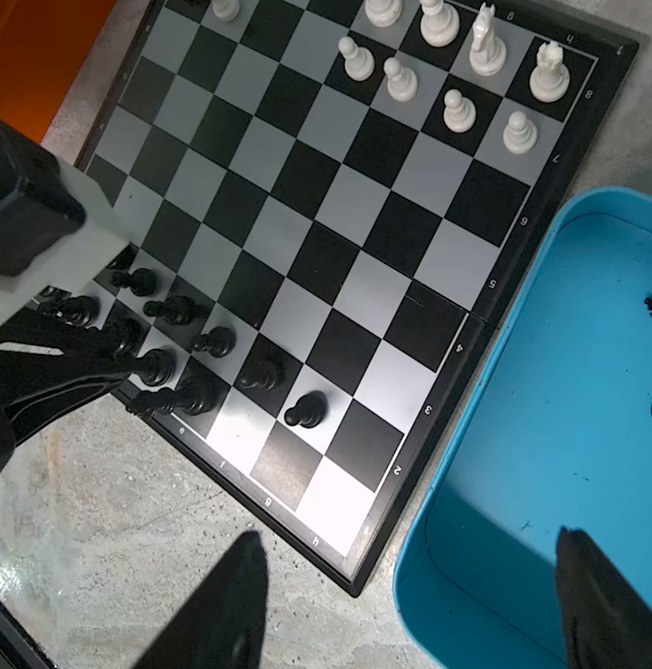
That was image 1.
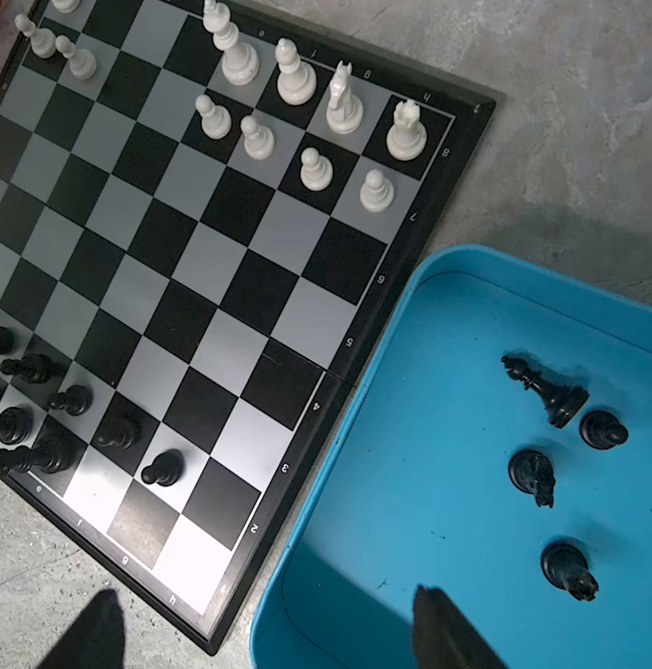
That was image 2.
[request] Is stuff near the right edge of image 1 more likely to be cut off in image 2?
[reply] No.
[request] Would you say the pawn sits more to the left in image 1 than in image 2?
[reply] No.
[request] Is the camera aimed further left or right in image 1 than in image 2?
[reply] Left.
